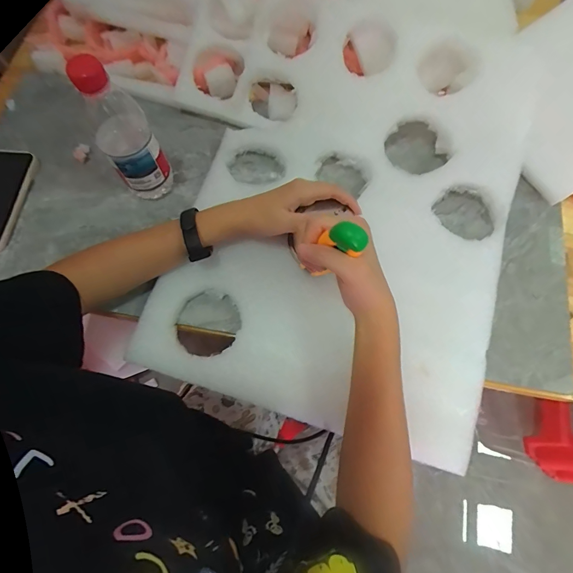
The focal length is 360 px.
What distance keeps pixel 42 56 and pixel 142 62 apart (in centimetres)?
15.4

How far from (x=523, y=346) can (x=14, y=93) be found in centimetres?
80.2

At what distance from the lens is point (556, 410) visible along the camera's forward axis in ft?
2.983

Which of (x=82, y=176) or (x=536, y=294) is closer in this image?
(x=536, y=294)

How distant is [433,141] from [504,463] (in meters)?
0.950

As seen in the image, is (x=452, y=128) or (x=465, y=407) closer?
(x=465, y=407)

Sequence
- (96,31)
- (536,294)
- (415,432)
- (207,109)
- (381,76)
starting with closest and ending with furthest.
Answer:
(415,432), (536,294), (381,76), (207,109), (96,31)

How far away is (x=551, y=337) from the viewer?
16.22 inches

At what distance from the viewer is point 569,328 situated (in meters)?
0.416

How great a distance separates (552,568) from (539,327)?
92.0 cm

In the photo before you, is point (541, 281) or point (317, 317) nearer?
point (317, 317)

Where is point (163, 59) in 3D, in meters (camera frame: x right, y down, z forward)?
(-0.184, -0.338, 0.541)

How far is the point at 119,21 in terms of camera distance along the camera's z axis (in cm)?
53.3

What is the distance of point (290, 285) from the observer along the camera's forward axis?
41.2 cm

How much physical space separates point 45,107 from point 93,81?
0.309m

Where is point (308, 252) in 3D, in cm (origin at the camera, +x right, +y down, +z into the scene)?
(1.8, -2.8, 30.3)

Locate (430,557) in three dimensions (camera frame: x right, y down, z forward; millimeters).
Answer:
(374, 708, 946)

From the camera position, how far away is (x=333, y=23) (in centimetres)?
49.1

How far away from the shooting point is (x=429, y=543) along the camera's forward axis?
0.958 meters

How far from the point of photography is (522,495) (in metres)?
0.974

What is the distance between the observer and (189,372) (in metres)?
0.396

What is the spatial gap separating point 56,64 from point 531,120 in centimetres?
68.2

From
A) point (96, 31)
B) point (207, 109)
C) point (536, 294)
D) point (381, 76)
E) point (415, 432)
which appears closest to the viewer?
point (415, 432)
